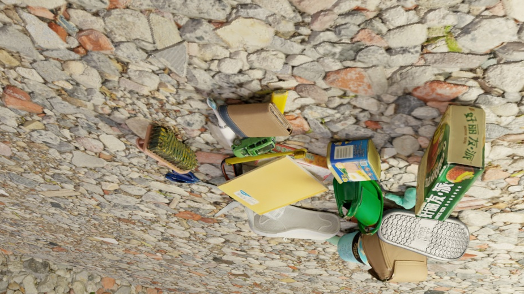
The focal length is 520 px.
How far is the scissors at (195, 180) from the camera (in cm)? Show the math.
Edges: (165, 176), (221, 191)
Physical size across the line of sight ≈ 14.7 cm
Size in pixels = √((221 - 165)² + (191 - 176)²) = 58 px
Depth = focal length · physical size / size in pixels = 520 · 14.7 / 58 = 131.8 cm
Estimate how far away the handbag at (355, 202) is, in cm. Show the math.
Edges: (364, 180), (364, 233)
Physical size across the line of sight ≈ 11.4 cm
Size in pixels = 233 - 180 = 53 px
Depth = focal length · physical size / size in pixels = 520 · 11.4 / 53 = 111.8 cm
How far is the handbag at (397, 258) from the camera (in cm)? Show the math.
Edges: (361, 244), (427, 274)
Physical size across the line of sight ≈ 18.5 cm
Size in pixels = √((427 - 361)² + (274 - 244)²) = 72 px
Depth = focal length · physical size / size in pixels = 520 · 18.5 / 72 = 133.6 cm
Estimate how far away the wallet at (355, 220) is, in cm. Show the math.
Edges: (345, 214), (402, 207)
Physical size across the line of sight ≈ 14.4 cm
Size in pixels = √((402 - 345)² + (214 - 207)²) = 57 px
Depth = focal length · physical size / size in pixels = 520 · 14.4 / 57 = 131.4 cm
